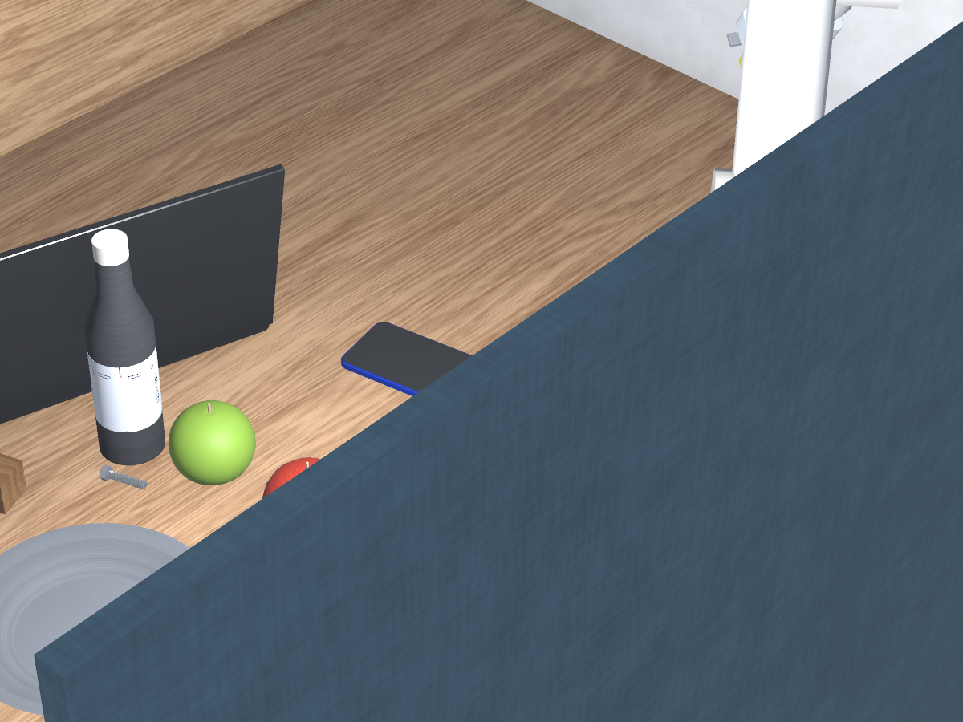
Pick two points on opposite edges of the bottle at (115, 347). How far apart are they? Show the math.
Real span: about 5.9 cm
Endpoints: (87, 350), (155, 343)
Span in pixels = sqrt((155 - 87)^2 + (350 - 343)^2) = 68 px
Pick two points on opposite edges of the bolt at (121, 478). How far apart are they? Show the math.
Real span: about 4.5 cm
Endpoints: (100, 471), (146, 486)
Span in pixels = sqrt((146 - 100)^2 + (486 - 471)^2) = 48 px
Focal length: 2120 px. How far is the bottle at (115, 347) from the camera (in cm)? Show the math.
Distance = focal length * real span / span in pixels = 2120 * 5.9 / 68 = 183.9 cm
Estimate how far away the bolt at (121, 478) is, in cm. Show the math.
Distance = focal length * real span / span in pixels = 2120 * 4.5 / 48 = 198.8 cm
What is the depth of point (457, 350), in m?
2.04
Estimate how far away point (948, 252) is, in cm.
149.0
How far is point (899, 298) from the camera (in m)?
1.46
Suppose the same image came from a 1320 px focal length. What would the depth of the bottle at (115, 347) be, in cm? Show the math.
Distance = focal length * real span / span in pixels = 1320 * 5.9 / 68 = 114.5 cm
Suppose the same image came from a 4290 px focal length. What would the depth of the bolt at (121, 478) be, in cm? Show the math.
Distance = focal length * real span / span in pixels = 4290 * 4.5 / 48 = 402.2 cm
